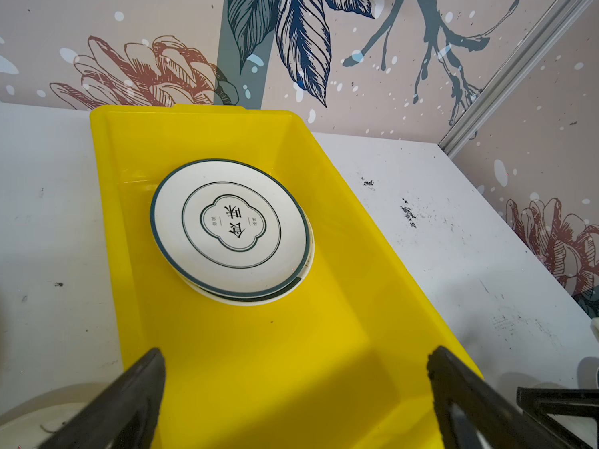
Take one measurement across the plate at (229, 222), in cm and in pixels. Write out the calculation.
True size ≈ 17.6 cm
Edge pixels: (156, 189), (303, 268)
Size in the image = sqrt((303 - 156)^2 + (268 - 189)^2) = 167 px
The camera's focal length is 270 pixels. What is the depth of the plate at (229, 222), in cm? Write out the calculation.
Depth = focal length * true size / size in the image = 270 * 17.6 / 167 = 28.5 cm
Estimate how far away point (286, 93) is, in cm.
50.9
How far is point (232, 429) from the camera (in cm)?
22.2
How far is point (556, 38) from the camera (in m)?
0.564
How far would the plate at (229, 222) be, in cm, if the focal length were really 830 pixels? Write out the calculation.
Depth = focal length * true size / size in the image = 830 * 17.6 / 167 = 87.5 cm
